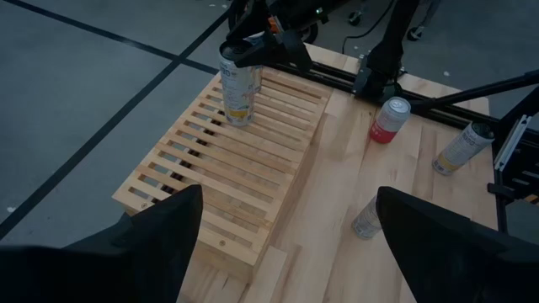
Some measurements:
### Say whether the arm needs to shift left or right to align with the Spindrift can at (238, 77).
left

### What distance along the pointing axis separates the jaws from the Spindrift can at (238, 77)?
0.353 m

